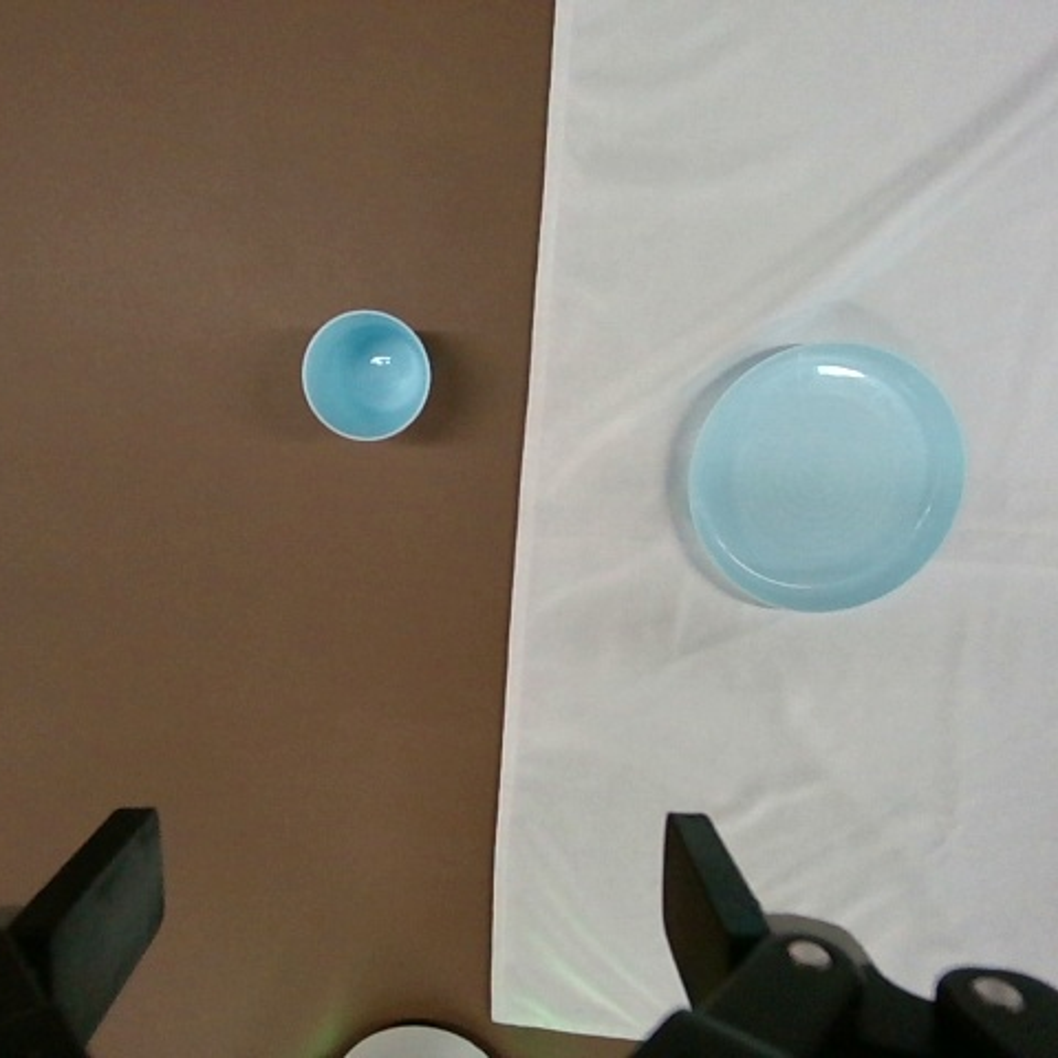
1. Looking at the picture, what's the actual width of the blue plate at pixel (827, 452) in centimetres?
18.8 centimetres
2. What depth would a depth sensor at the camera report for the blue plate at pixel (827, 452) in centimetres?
58.4 centimetres
